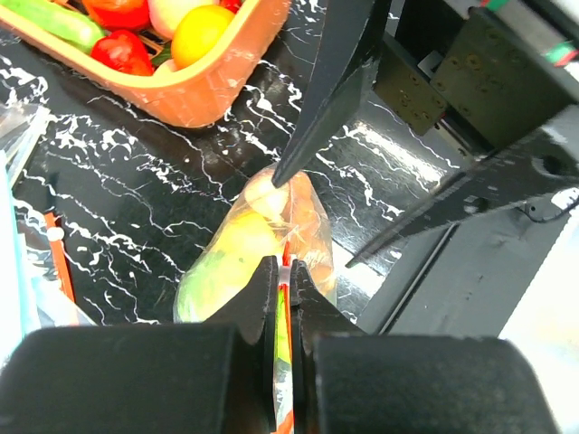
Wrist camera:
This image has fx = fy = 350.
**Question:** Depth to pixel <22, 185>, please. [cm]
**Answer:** 42.8 cm.

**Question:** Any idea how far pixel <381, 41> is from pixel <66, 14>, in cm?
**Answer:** 39.9 cm.

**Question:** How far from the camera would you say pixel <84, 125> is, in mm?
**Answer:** 438 mm.

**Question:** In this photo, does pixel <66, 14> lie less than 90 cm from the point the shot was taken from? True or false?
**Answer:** True.

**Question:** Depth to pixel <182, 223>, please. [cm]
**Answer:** 43.5 cm.

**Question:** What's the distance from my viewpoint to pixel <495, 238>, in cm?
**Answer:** 45.4 cm.

